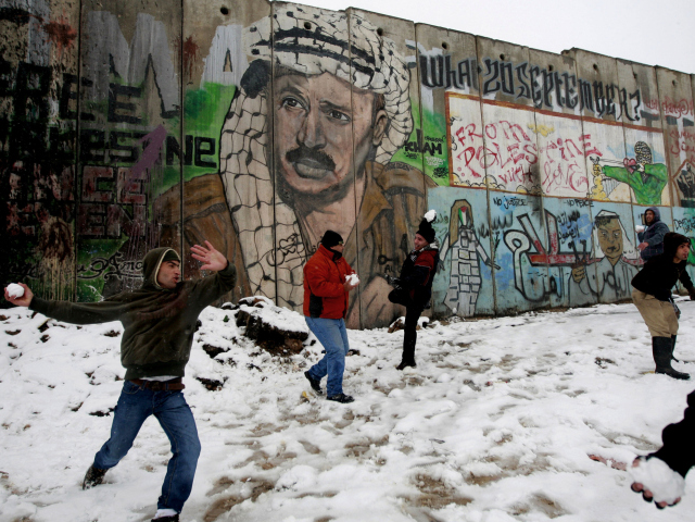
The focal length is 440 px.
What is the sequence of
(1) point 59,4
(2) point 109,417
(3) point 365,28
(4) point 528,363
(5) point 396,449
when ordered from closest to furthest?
(5) point 396,449
(2) point 109,417
(4) point 528,363
(1) point 59,4
(3) point 365,28

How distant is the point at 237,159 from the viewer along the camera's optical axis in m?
7.51

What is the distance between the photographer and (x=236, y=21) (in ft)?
25.2

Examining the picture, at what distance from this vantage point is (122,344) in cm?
249

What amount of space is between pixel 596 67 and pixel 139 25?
10.4 metres

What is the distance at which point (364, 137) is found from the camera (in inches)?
331

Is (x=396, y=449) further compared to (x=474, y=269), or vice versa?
(x=474, y=269)

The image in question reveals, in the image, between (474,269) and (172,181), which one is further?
(474,269)

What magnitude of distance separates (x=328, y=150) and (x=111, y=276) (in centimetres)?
421

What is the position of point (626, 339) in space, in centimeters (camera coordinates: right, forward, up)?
(366, 568, -103)

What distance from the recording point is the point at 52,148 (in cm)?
659

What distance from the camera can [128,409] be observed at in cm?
247

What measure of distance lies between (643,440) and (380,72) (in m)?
7.63

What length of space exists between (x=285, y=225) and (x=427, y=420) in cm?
476

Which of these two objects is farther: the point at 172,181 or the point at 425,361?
the point at 172,181

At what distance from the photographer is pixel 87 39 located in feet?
22.6

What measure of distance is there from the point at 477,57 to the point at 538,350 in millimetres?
6891

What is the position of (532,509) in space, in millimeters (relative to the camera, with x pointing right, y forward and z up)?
(995, 2329, -1333)

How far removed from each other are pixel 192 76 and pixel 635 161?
10.6 m

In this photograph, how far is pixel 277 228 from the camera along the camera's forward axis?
763 centimetres

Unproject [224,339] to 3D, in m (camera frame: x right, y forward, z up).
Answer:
(-1.61, 5.72, -1.03)

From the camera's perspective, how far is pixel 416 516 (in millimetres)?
2324

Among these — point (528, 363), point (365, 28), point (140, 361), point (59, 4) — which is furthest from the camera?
point (365, 28)
